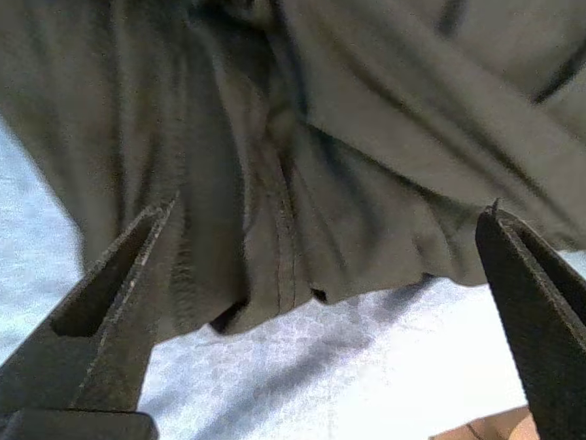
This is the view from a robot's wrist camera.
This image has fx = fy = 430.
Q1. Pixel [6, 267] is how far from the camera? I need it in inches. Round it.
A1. 5 inches.

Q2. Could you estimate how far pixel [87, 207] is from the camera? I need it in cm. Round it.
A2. 13 centimetres.

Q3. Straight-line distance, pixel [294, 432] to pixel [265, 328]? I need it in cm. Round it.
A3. 7 centimetres.

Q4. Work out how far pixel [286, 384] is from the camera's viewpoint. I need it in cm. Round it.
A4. 19 centimetres.

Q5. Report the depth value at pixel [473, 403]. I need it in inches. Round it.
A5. 11 inches.

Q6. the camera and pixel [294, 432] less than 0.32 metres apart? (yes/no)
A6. Yes.

